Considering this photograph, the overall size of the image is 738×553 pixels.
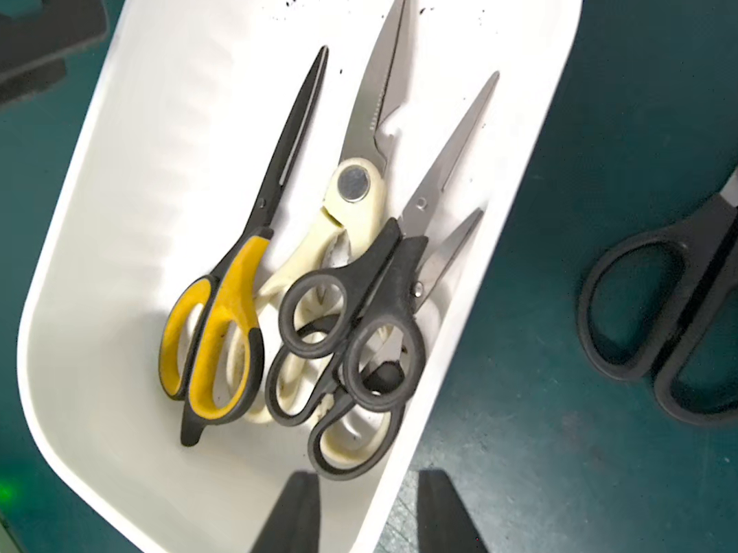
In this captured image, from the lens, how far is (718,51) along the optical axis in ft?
0.601

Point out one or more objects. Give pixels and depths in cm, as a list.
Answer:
- storage box (123, 210): 19.8 cm

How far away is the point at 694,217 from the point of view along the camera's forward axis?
0.588ft

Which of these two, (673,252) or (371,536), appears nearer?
(371,536)

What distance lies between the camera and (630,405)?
18.9 centimetres

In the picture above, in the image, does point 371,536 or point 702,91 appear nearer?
point 371,536

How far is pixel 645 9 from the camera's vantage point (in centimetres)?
19.0

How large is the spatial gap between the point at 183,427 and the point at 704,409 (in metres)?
0.212

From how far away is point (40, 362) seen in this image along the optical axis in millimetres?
182

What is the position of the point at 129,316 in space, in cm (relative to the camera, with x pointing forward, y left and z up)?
(21.9, 11.7, -1.8)

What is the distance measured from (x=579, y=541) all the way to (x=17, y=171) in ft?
1.158

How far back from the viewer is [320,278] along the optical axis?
19.3 cm

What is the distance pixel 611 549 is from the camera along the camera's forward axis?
0.621ft

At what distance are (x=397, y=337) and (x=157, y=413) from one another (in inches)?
4.83

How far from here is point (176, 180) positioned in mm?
215

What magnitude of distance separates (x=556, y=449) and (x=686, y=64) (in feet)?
0.498

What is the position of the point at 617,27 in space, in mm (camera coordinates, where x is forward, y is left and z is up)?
(192, -102, 96)
